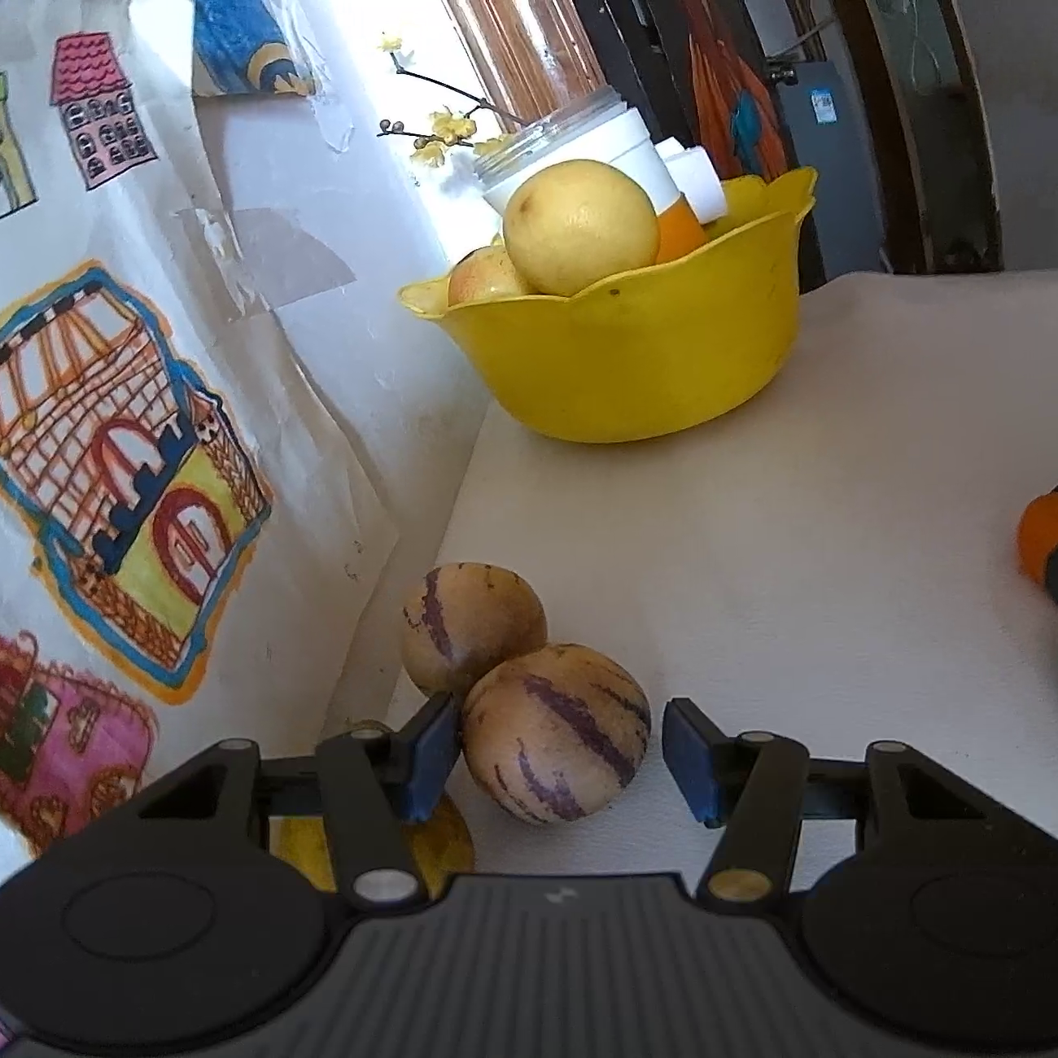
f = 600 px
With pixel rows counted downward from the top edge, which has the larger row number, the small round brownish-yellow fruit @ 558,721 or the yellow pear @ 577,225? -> the small round brownish-yellow fruit
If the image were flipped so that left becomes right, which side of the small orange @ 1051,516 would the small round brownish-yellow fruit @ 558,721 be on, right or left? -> right
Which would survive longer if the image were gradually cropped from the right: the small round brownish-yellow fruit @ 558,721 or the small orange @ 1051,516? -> the small round brownish-yellow fruit
